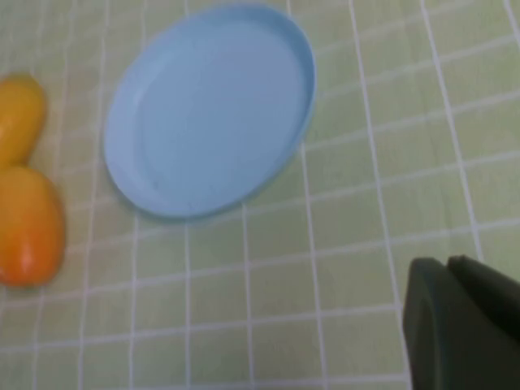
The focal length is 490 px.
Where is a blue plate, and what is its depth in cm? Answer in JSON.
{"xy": [211, 109], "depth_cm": 41.4}
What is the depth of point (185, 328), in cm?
35.9
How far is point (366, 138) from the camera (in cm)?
34.3
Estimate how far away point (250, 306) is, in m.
0.341
